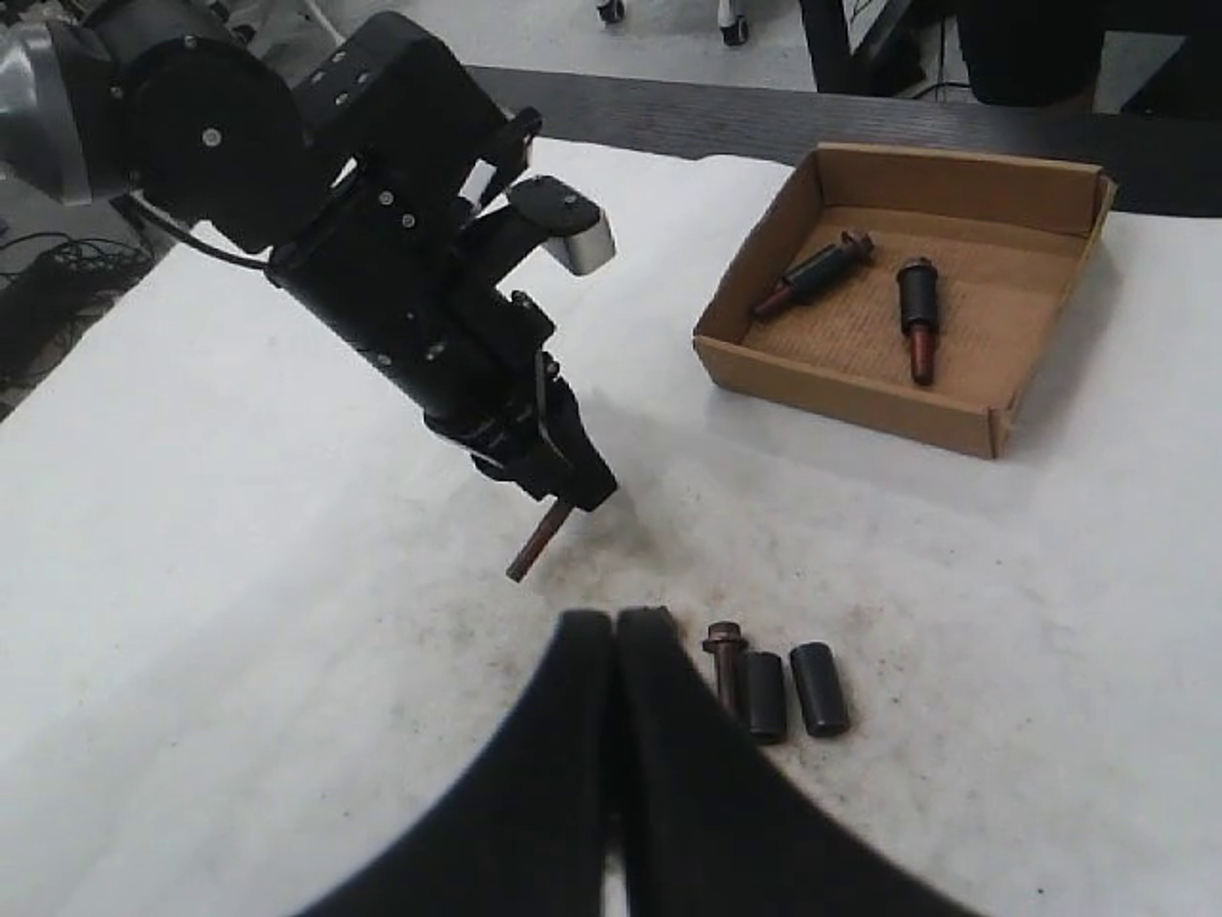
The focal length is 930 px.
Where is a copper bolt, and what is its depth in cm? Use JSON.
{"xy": [558, 514], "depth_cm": 46.1}
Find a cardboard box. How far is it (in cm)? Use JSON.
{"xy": [1007, 228], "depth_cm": 50.2}
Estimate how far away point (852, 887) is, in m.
0.062
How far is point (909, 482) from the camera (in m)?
0.436
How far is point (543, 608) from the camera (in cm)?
46.4
